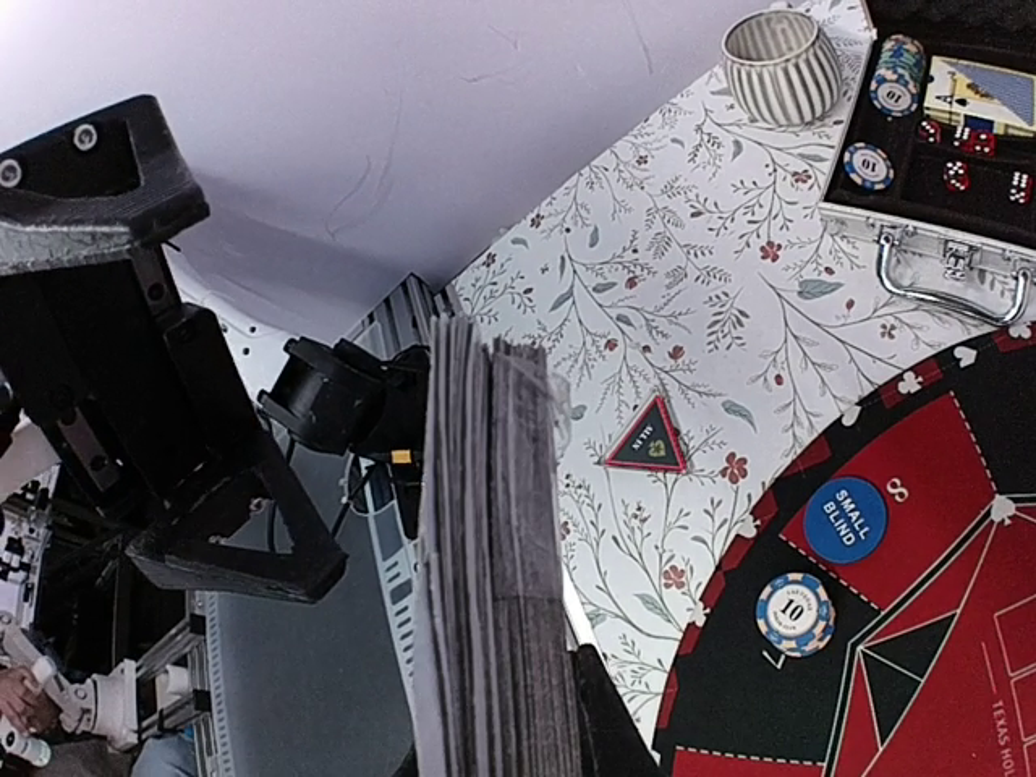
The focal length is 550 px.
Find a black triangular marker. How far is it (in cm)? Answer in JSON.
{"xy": [649, 445], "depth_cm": 36.6}
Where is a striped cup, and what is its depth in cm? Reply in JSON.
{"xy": [764, 73], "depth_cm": 34.6}
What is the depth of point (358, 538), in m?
0.503
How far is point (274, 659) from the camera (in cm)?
51.0
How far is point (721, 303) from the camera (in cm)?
37.8
